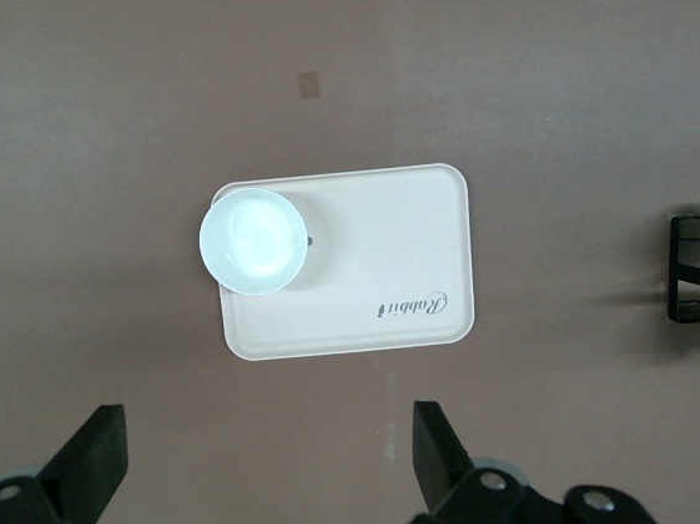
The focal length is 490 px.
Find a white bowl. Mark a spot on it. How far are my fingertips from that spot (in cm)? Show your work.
Where the fingertips would meet: pixel (271, 412), depth ≈ 16.4 cm
White bowl: pixel (252, 238), depth ≈ 57.2 cm
Forward = object depth - fingertip depth = 57.2 - 16.4 = 40.8 cm
Right of the fingertips ≈ -4.8 cm
Down from the fingertips ≈ -5.0 cm
Total distance = sqrt(forward^2 + right^2 + down^2) = sqrt(40.8^2 + (-4.8)^2 + (-5.0)^2) = 41.4 cm
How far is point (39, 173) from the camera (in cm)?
58.4
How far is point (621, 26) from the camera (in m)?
0.56
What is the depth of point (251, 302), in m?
0.60
